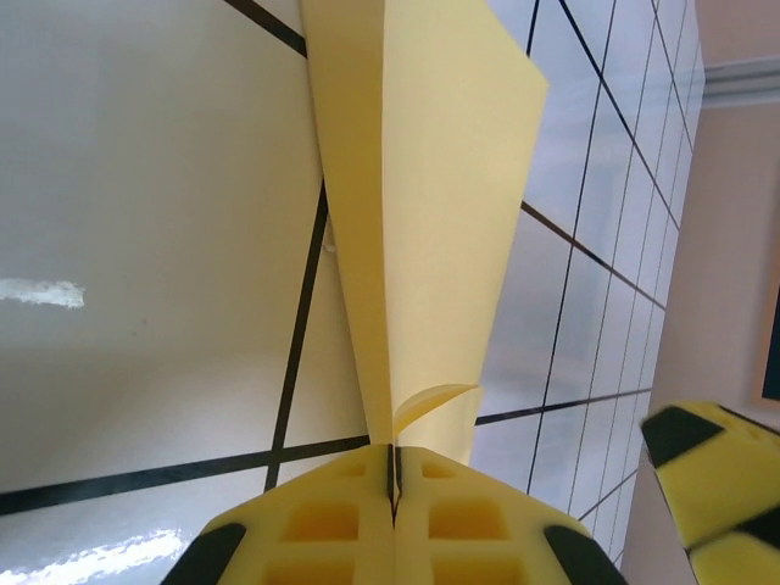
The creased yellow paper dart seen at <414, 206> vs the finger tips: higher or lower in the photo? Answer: higher
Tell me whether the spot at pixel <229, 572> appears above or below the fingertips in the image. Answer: below
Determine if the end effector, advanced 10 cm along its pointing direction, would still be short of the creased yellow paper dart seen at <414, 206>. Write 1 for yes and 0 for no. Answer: 0
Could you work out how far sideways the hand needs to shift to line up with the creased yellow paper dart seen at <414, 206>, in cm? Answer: right 0.6
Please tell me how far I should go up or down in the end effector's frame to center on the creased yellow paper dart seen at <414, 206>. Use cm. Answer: up 3.1
